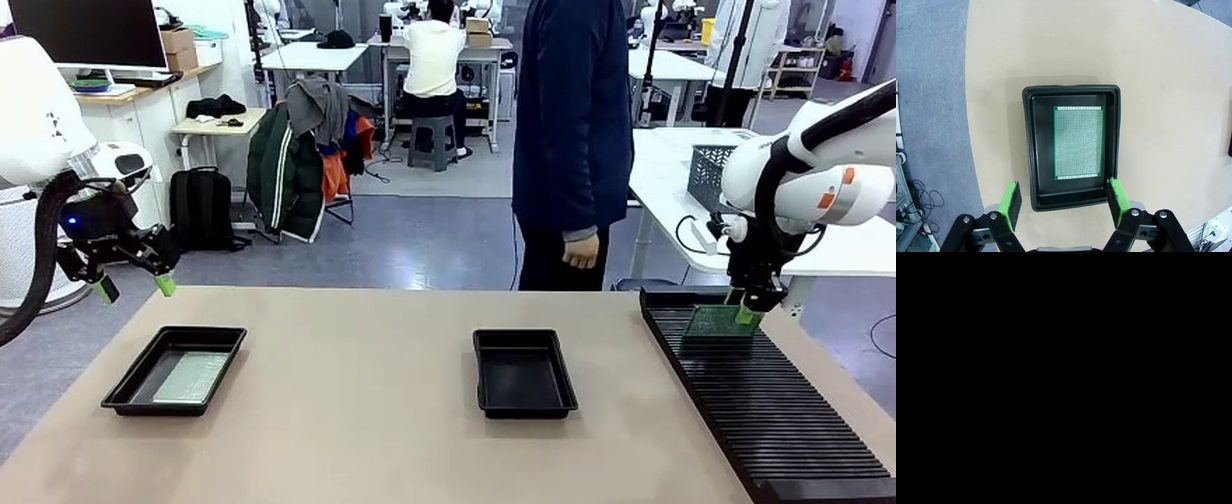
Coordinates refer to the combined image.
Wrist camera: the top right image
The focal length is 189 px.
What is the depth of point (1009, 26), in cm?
24.7
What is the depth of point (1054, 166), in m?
0.30
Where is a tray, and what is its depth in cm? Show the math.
Pixel: (1030, 158)
Opposite edges: (1027, 148), (1118, 146)
Apparent size = √((1118 - 1027)² + (148 - 146)²) = 91 px
Physical size ≈ 13.4 cm
Depth = focal length · physical size / apparent size = 189 · 13.4 / 91 = 27.8 cm
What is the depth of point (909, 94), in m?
0.97
